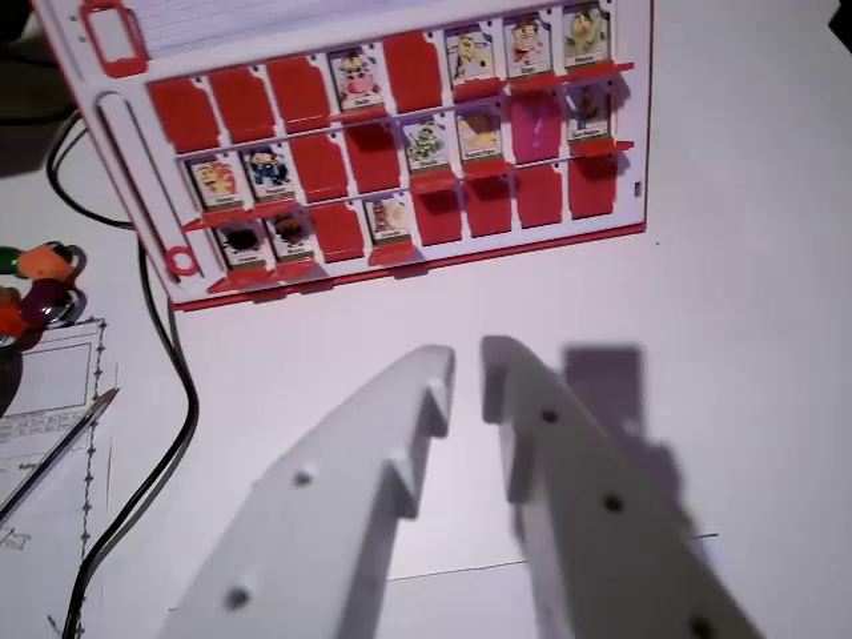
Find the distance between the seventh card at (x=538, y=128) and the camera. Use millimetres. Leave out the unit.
261

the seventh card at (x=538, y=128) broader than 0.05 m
No

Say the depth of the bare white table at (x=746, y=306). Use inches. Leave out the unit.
10.9

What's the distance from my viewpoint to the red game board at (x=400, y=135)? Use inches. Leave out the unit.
10.3

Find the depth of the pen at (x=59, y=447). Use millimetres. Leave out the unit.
285

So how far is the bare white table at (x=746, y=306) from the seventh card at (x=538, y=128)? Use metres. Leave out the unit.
0.164

